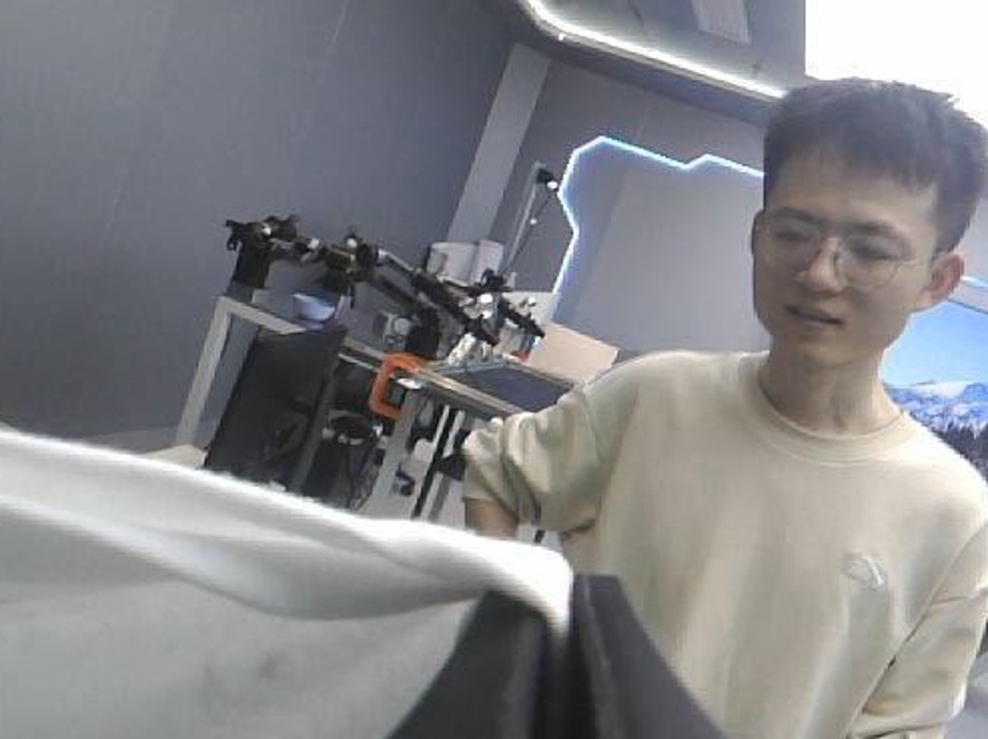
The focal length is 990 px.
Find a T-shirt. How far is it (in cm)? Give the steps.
Pixel: (812, 575)
Edge pixels: (604, 374), (961, 705)
Size in pixels = √((961 - 604)² + (705 - 374)²) = 487 px
Real size ≈ 50.6 cm
Depth = focal length · real size / size in pixels = 990 · 50.6 / 487 = 102.9 cm
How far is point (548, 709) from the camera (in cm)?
10.1
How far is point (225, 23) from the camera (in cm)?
331.5
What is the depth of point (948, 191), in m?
0.853
